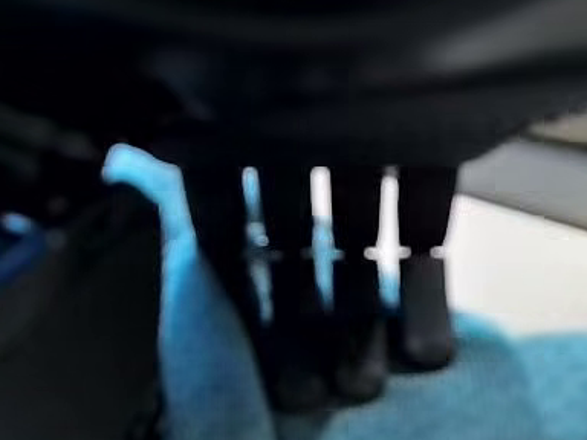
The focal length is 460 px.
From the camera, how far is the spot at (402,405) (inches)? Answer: 3.8
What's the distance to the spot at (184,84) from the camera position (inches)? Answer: 2.2
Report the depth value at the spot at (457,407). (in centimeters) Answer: 9.5
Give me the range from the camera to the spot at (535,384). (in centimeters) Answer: 9.5
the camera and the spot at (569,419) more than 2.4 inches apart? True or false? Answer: true
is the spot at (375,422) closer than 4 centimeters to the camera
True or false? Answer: false
